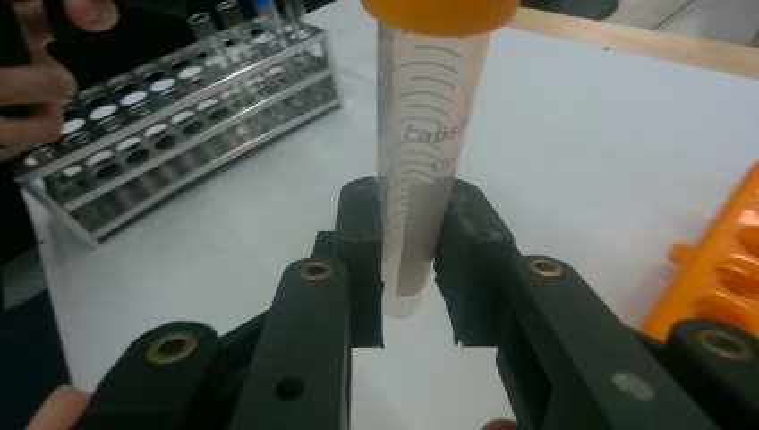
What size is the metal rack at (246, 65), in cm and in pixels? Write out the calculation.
Actual size ≈ 24.0 cm
Edge pixels: (35, 198), (324, 33)
Size in the image = √((324 − 35)² + (198 − 33)²) = 333 px
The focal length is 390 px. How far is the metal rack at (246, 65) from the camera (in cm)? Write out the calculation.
Distance = focal length × actual size / size in the image = 390 × 24.0 / 333 = 28.1 cm
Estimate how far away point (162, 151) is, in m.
0.294
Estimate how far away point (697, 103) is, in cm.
29.9
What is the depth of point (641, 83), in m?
0.328
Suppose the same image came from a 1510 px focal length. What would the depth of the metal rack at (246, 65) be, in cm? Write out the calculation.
Distance = focal length × actual size / size in the image = 1510 × 24.0 / 333 = 108.8 cm
